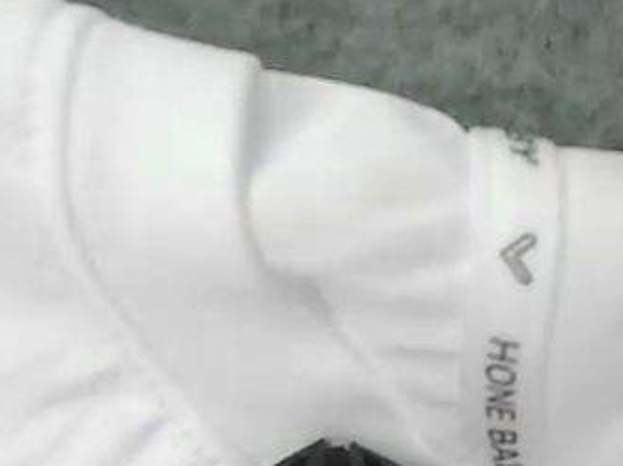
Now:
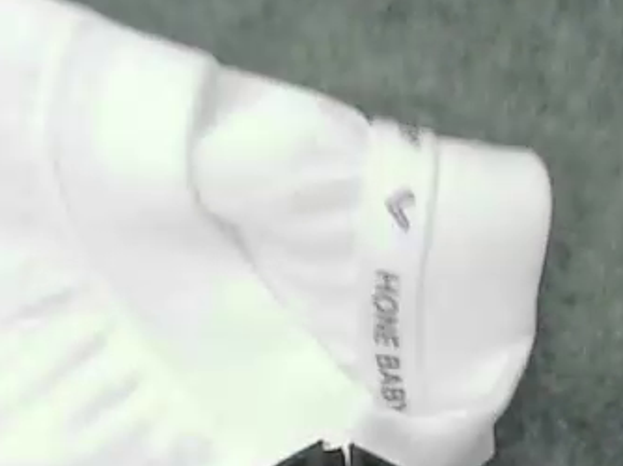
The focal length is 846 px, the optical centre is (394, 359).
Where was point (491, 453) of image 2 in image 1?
out of view
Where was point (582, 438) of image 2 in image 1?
out of view
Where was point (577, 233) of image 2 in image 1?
out of view
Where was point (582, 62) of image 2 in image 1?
out of view
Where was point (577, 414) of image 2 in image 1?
out of view
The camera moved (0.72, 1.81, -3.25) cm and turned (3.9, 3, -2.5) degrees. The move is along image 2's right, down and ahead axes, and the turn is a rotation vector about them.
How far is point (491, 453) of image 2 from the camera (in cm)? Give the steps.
Same point in image 1: out of view, so can't triangulate
Depth by eye ~ 15.2 cm
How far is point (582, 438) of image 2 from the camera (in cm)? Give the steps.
Same point in image 1: out of view, so can't triangulate
Depth by eye ~ 15.8 cm
